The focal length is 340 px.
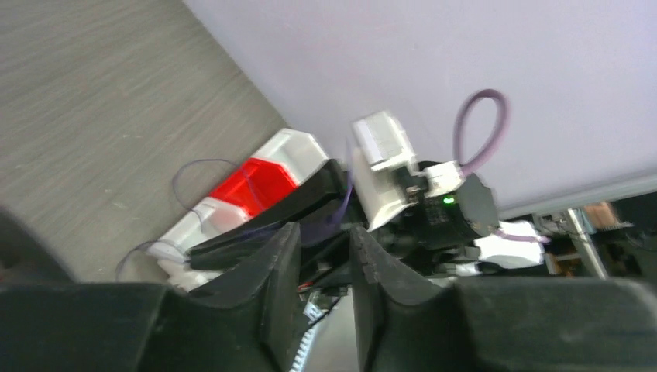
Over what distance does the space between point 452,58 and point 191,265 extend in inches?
21.92

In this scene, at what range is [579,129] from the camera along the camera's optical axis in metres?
0.611

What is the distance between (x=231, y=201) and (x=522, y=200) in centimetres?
63.5

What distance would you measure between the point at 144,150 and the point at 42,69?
15.4 centimetres

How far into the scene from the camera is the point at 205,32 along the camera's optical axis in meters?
0.655

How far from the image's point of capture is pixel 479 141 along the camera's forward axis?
2.248 feet

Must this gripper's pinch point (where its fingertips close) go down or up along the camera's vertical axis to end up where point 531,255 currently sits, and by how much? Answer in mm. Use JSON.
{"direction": "down", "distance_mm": 74}

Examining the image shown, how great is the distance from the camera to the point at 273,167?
58.4 cm

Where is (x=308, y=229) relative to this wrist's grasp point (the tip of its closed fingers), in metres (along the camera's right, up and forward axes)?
(-0.011, -0.011, 0.083)

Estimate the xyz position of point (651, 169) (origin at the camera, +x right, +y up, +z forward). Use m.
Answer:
(0.608, 0.035, 0.622)

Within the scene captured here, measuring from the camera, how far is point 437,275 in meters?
0.324

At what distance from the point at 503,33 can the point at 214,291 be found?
2.063 feet

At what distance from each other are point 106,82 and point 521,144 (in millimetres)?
735

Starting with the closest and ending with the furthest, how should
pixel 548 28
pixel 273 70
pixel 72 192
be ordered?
pixel 72 192 → pixel 548 28 → pixel 273 70

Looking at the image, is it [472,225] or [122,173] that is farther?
[122,173]

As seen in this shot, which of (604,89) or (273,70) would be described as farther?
(273,70)

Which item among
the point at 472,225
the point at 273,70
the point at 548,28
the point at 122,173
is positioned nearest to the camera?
the point at 472,225

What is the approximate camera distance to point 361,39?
61.7 cm

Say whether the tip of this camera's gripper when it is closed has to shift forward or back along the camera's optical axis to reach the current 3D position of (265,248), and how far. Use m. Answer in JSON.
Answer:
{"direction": "back", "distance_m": 0.041}

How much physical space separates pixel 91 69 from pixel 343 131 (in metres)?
0.477

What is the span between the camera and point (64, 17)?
1.548 ft

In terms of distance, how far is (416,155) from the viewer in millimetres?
750

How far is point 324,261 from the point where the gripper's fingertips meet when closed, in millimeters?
112

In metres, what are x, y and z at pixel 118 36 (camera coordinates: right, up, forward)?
(-0.330, 0.240, 0.522)

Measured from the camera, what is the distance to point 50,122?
42.1 cm

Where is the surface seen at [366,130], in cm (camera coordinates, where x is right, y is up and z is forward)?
(2.4, 3.6, 21.0)

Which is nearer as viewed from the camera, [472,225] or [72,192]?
[472,225]
